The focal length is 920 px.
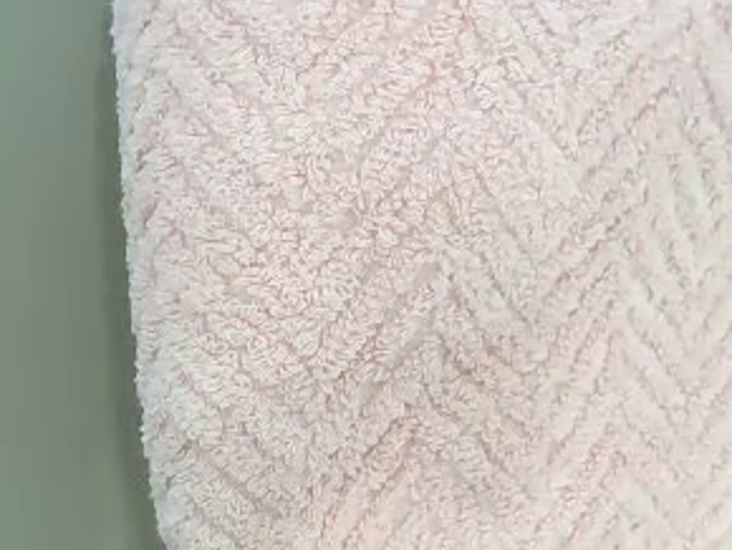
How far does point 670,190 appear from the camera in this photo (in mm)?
184

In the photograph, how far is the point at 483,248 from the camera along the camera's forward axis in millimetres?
168

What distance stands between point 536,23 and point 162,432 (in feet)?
0.336

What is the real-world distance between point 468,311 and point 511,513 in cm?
4.3

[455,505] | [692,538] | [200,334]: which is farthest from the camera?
[692,538]

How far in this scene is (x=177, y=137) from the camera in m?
0.155

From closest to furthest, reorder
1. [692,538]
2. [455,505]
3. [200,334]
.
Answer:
[200,334], [455,505], [692,538]

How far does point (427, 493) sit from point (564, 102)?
7.9 centimetres

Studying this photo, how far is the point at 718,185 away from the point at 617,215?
2.7 centimetres

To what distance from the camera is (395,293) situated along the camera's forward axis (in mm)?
162

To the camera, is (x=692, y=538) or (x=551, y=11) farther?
(x=692, y=538)

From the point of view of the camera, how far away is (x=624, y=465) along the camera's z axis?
0.619ft

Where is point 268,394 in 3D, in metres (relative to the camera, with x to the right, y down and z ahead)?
(-0.017, 0.020, 0.155)

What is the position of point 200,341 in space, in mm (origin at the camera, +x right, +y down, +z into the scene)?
(-28, 11, 151)

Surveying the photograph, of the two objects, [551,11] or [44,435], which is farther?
[44,435]

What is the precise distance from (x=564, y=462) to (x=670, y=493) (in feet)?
0.105

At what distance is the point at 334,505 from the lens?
160 mm

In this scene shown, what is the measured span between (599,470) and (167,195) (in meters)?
0.105

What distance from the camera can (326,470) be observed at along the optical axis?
0.159 m

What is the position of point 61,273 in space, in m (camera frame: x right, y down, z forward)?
(-0.071, -0.002, 0.207)

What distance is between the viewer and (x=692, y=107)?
18.3cm

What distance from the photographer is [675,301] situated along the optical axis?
18.8 centimetres

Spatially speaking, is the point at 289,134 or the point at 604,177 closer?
the point at 289,134
